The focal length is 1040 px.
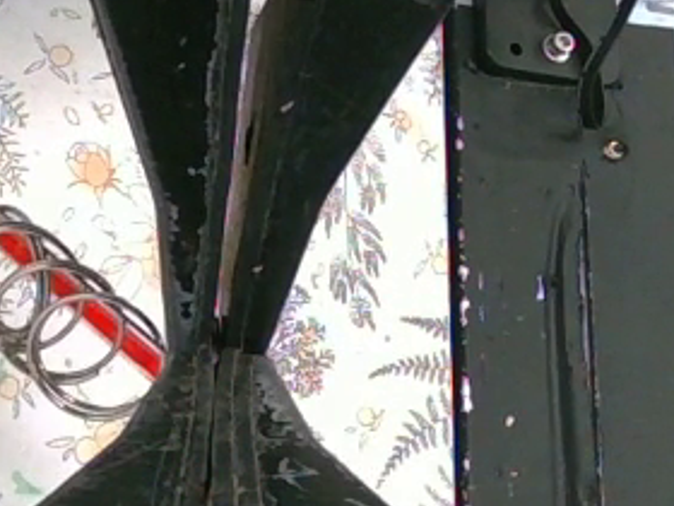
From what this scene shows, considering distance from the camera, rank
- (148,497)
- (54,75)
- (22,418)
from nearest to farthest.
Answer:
(148,497)
(22,418)
(54,75)

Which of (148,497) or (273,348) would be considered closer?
(148,497)

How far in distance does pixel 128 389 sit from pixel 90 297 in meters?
0.04

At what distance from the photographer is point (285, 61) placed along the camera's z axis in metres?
0.12

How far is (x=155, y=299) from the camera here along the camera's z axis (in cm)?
40.5

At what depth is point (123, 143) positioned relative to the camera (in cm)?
40.5

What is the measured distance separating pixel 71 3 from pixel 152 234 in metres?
0.10

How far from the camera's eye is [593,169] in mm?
478

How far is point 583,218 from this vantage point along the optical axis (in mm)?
471

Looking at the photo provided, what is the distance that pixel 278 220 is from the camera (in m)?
0.13

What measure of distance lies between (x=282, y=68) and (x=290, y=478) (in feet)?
0.15

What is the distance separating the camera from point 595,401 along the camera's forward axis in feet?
1.48

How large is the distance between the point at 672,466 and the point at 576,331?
70mm

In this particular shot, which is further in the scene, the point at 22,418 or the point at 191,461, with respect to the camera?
the point at 22,418

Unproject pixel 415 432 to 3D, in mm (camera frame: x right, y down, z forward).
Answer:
(30, 72, 422)

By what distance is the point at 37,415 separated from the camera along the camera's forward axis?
370mm

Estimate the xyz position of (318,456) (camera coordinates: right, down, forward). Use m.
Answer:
(-0.002, 0.020, 0.103)

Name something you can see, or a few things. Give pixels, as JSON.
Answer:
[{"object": "rings", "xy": [111, 326]}]
